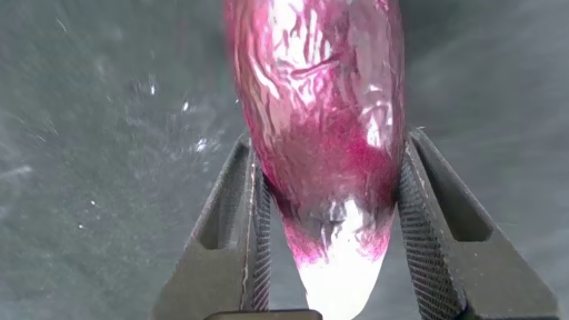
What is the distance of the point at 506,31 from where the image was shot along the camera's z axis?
0.481 feet

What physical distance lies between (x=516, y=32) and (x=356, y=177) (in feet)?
0.375

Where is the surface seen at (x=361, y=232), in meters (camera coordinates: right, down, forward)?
(0.023, 0.022, 0.107)

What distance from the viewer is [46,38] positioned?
0.128 metres

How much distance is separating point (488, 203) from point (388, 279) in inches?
2.73

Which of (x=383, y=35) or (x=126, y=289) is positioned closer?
(x=383, y=35)

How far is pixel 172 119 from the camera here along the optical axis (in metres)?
0.147

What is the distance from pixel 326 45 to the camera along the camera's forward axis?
7.4 cm

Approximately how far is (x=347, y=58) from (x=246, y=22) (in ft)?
0.076

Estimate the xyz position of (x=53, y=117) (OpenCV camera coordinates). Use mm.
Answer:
(-88, -17, 140)

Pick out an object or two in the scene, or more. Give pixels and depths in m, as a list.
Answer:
- purple eggplant (317,71): 0.077 m

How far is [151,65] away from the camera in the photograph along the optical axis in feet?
0.447

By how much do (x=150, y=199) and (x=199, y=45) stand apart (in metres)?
0.072

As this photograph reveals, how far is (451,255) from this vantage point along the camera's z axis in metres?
0.073

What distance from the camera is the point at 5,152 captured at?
0.473 ft

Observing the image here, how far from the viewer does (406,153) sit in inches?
3.98

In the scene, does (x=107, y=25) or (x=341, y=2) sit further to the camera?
(x=107, y=25)

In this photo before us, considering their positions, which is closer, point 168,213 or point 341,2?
point 341,2
